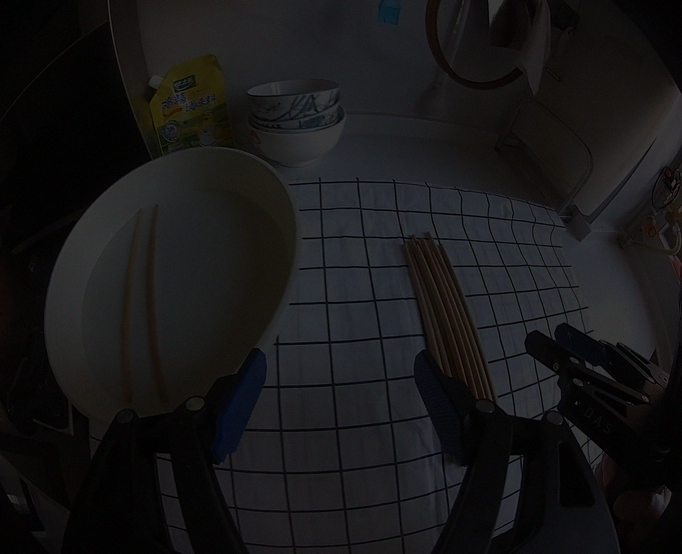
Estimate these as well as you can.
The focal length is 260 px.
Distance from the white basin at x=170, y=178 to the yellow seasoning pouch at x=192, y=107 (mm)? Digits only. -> 143
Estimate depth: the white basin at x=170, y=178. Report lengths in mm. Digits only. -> 253
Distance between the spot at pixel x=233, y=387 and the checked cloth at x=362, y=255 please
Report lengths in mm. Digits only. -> 218
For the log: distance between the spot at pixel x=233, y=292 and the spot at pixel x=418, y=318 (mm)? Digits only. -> 178
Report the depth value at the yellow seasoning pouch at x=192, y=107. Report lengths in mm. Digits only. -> 280
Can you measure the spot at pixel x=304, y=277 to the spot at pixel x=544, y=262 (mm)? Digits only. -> 353
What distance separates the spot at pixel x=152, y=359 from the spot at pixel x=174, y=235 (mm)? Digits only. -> 138
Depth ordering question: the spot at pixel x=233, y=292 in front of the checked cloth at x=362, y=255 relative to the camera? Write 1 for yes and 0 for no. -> 1
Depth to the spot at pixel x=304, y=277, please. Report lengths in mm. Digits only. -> 262
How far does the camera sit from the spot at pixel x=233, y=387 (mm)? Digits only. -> 84
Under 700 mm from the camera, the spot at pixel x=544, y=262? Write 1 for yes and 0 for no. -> 1
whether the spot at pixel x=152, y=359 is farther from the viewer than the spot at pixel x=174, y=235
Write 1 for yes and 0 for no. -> 0
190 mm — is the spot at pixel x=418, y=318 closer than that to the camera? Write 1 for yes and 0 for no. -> 0
